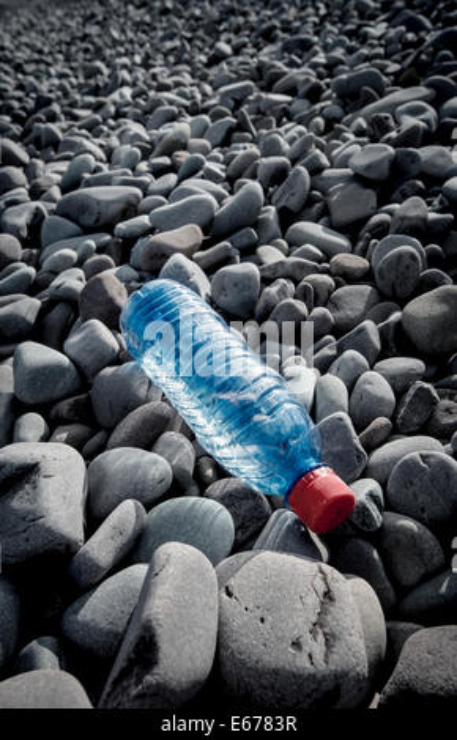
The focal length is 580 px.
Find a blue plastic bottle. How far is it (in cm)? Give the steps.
Position in the image: (232, 402)
Edge pixels: (137, 292), (339, 521)
Size in pixels = √((339 - 137)² + (521 - 292)²) = 305 px
Physical size ≈ 18.5 cm
Distance = focal length · physical size / size in pixels = 580 · 18.5 / 305 = 35.2 cm
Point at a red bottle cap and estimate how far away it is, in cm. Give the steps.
Position in the image: (322, 499)
Edge pixels: (293, 487), (350, 512)
Size in pixels = √((350 - 293)² + (512 - 487)²) = 62 px
Physical size ≈ 3.0 cm
Distance = focal length · physical size / size in pixels = 580 · 3.0 / 62 = 28.1 cm
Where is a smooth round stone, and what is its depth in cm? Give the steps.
Position in the image: (167, 635)
Edge pixels: (142, 707), (196, 550)
Size in pixels = √((196 - 142)² + (707 - 550)²) = 166 px
Physical size ≈ 6.9 cm
Distance = focal length · physical size / size in pixels = 580 · 6.9 / 166 = 24.1 cm
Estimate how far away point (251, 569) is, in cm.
27.0
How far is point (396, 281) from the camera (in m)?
0.42
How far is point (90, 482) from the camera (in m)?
0.33
